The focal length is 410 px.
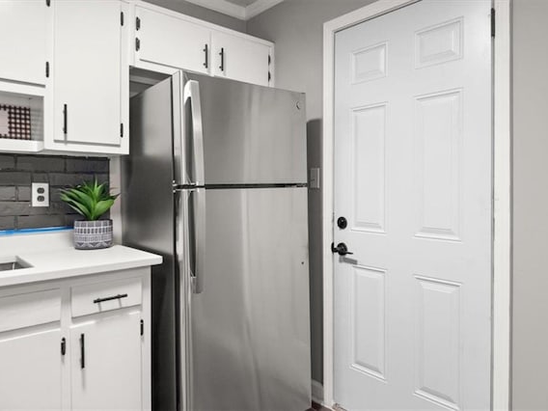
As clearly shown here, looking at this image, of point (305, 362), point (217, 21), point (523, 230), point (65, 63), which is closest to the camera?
point (523, 230)

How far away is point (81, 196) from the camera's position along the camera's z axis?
2.04 m

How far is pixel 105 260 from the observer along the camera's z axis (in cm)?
172

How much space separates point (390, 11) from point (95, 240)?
183 cm

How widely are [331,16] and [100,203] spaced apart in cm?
159

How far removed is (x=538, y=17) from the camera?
150 centimetres

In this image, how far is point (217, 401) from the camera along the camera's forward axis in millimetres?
1890

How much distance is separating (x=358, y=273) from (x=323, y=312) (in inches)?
13.7

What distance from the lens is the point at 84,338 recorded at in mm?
1652

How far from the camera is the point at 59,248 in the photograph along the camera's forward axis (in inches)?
83.0

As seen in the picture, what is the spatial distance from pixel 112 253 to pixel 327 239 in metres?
1.13

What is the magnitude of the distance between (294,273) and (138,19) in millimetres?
1523

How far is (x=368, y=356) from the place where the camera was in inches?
83.8

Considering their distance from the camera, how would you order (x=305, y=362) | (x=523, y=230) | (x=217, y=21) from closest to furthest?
(x=523, y=230), (x=305, y=362), (x=217, y=21)

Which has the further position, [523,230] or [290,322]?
[290,322]

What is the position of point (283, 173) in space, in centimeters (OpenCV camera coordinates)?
(5, -17, 211)

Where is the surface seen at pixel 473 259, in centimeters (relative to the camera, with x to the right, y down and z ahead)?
(83, 22, 170)

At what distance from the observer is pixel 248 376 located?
6.54 ft

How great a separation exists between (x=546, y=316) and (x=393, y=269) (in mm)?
657

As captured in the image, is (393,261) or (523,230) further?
(393,261)

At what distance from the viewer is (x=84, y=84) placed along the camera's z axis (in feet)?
6.20

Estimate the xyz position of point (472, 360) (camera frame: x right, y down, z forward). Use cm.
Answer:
(83, 65, 171)
